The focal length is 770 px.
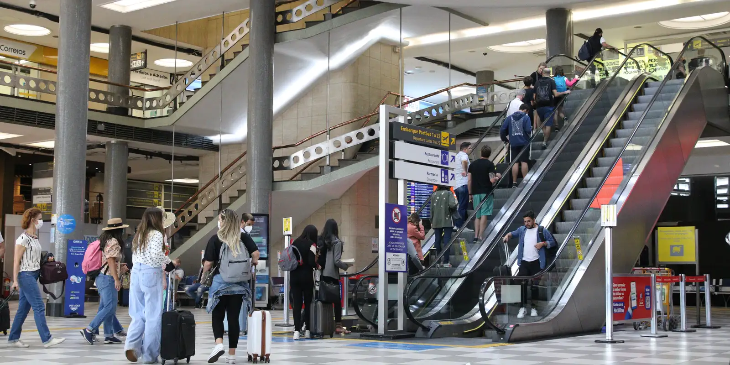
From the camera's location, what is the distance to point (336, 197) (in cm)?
2009

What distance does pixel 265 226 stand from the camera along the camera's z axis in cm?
1437

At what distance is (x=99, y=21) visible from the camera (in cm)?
2066

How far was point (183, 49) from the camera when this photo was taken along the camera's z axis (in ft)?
79.9

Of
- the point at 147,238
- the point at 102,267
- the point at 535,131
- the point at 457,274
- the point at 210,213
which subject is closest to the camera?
the point at 147,238

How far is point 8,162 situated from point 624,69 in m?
18.3

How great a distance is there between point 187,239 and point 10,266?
6715mm

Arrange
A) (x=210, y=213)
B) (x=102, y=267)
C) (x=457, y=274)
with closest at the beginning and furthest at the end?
(x=102, y=267)
(x=457, y=274)
(x=210, y=213)

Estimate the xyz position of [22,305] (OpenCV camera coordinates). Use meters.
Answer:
(-3.82, 1.38, 8.64)

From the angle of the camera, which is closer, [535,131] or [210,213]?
[535,131]

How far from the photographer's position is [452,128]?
20.2 metres

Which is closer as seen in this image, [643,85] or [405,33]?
[643,85]

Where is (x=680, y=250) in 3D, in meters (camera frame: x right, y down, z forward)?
(8.82, 1.90, 21.69)

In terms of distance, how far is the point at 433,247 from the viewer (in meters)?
12.9

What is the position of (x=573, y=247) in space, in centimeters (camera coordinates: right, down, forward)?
(285, 88, 1056)

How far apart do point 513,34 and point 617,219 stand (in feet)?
37.8

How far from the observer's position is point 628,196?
11914 mm

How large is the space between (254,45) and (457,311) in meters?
10.1

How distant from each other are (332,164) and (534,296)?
931 centimetres

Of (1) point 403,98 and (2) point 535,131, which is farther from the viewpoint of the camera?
(1) point 403,98

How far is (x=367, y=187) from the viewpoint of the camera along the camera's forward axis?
2064 cm

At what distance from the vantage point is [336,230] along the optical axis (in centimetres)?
994

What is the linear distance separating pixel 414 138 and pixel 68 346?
15.8ft
